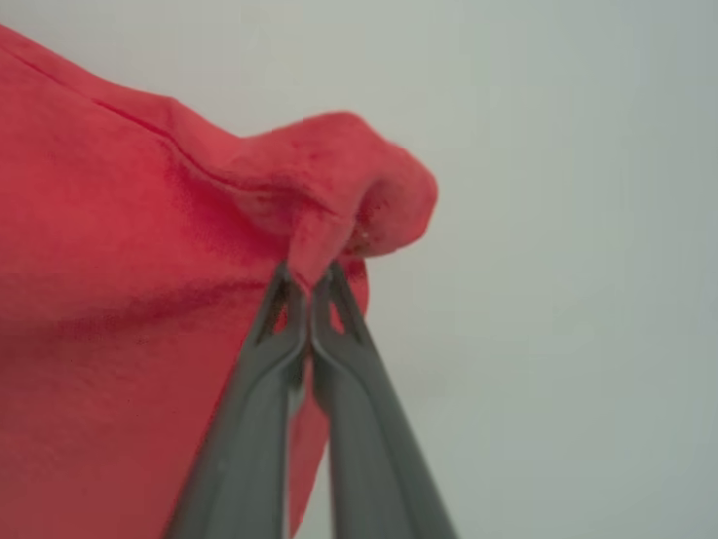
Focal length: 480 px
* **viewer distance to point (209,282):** 14 cm
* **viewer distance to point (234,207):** 14 cm
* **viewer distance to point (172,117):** 15 cm
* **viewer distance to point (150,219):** 15 cm
